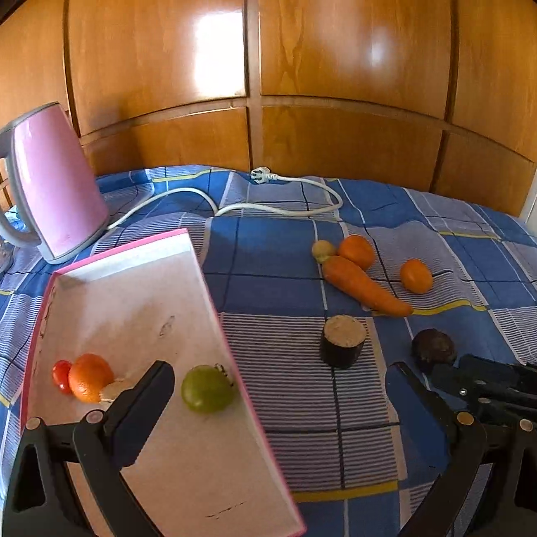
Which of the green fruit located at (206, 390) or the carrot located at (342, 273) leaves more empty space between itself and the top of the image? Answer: The green fruit
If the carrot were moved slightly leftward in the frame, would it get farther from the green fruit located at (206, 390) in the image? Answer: No
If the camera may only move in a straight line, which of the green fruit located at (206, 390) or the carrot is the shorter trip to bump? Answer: The green fruit
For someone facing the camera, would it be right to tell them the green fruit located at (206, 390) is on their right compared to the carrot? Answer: Yes
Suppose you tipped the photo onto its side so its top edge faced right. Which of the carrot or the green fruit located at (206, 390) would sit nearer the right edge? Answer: The carrot
